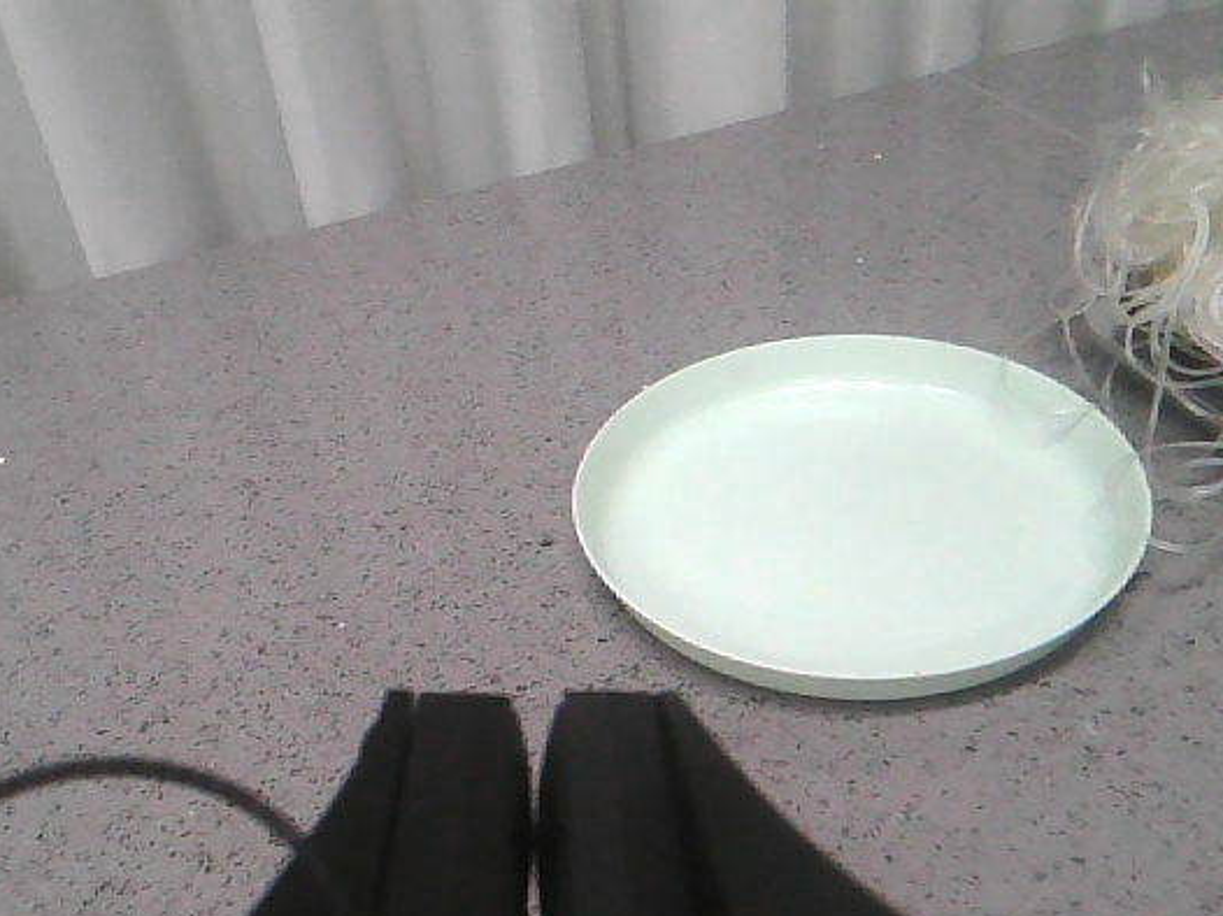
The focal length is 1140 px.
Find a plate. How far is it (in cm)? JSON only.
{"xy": [838, 517], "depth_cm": 40.2}
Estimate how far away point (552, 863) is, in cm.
9.3
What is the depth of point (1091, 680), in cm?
33.3
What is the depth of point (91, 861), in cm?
33.4
